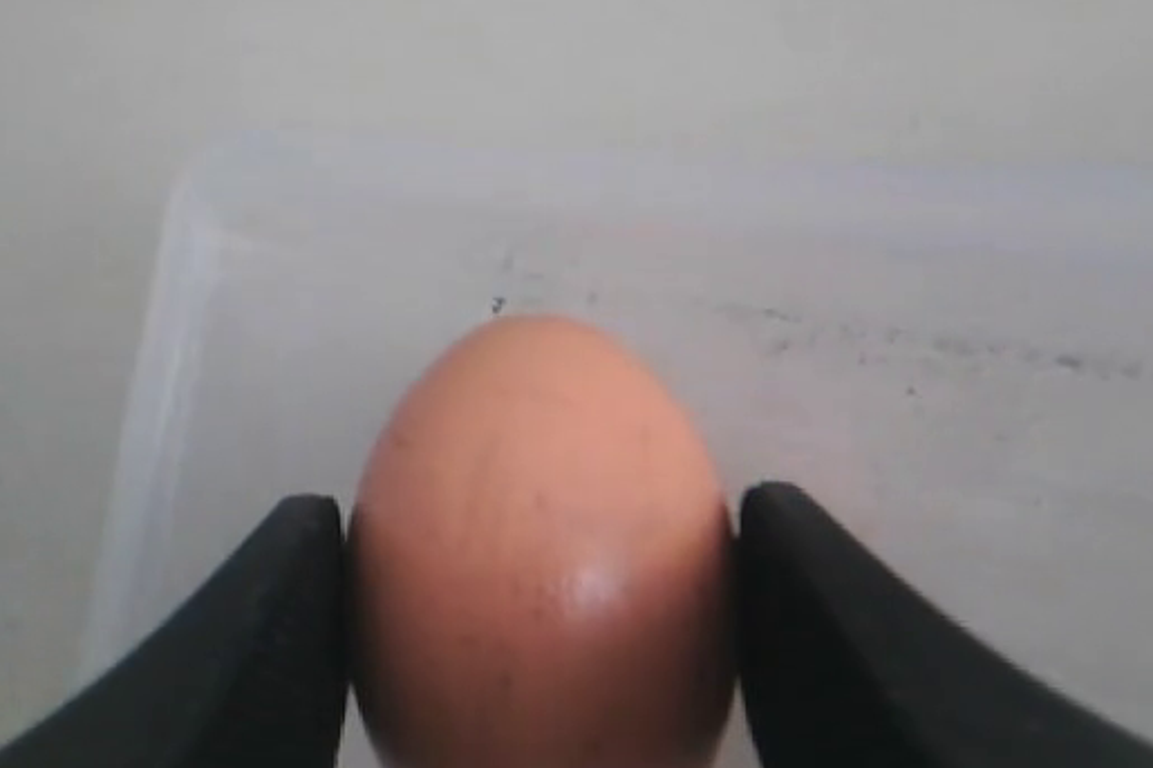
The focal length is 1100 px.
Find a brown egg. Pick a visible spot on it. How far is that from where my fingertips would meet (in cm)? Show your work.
Where the fingertips would meet: at (539, 577), depth ~ 12.0 cm
Brown egg: at (540, 534), depth ~ 9.7 cm
Ahead = object depth - fingertip depth = 9.7 - 12.0 = -2.3 cm
Right of the fingertips ~ 0.0 cm
Down from the fingertips ~ -1.0 cm
Distance = sqrt(ahead**2 + right**2 + down**2) = sqrt((-2.3)**2 + 0.0**2 + (-1.0)**2) = 2.5 cm
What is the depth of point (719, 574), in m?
0.10
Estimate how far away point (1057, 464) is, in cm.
13.4
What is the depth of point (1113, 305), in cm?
13.4
